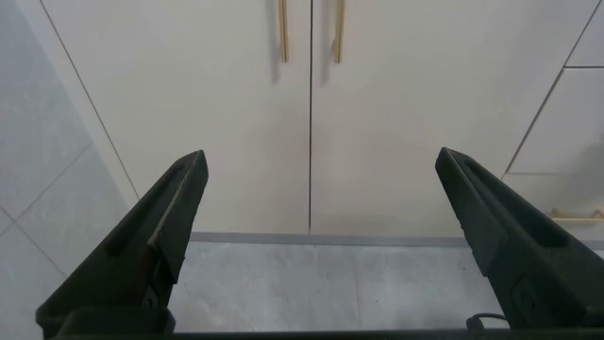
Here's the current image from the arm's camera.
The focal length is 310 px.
Which has the lower depth value, the surface at (209, 93) or the surface at (82, 228)? Tell me briefly. -> The surface at (209, 93).
Going by depth from the camera, is the surface at (600, 31) the nearer one relative to the surface at (97, 100)? (yes/no) -> Yes.
distance from camera to the surface at (87, 53)? Roughly is fine. Tell me briefly. -> 50 cm from the camera.
what depth is the double cabinet doors seen at (311, 113) at
Roughly is fine. Tell me briefly. -> Approximately 56 cm.
Can you tell how far the surface at (41, 174) is from the camera? Roughly is fine. Tell me briefly. -> About 54 cm.
How far back from the lens is the surface at (426, 38)? Roughly is fine. Tell me briefly. -> The surface at (426, 38) sits about 47 cm away.
Say how far the double cabinet doors seen at (311, 113) is from the surface at (426, 38). Roughly is fine. Tell me briefly. -> Around 22 cm.
